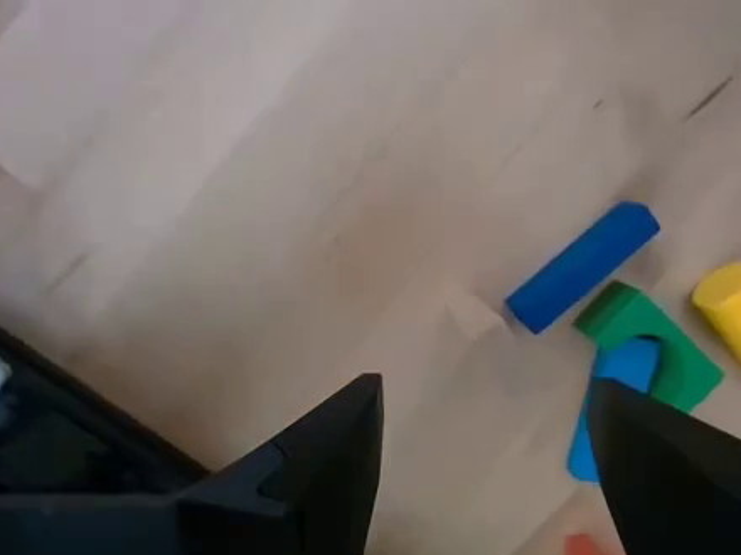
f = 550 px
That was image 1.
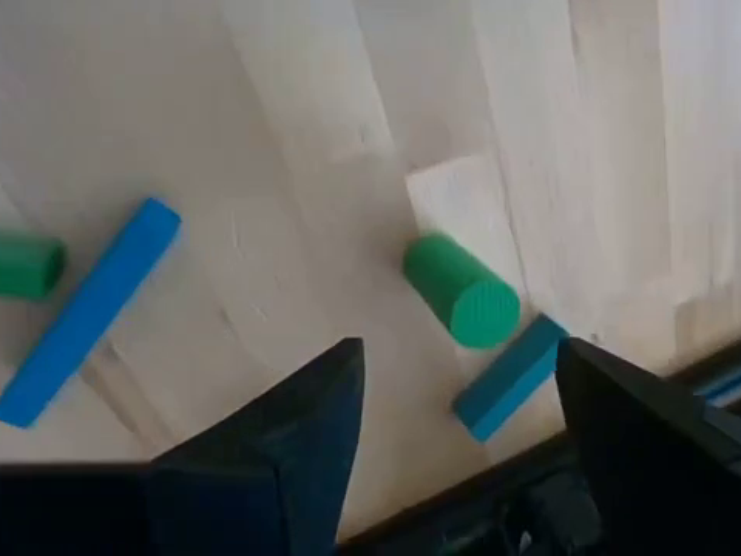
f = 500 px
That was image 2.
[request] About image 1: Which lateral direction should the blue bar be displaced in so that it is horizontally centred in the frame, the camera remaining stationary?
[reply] Left
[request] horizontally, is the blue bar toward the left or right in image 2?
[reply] Left
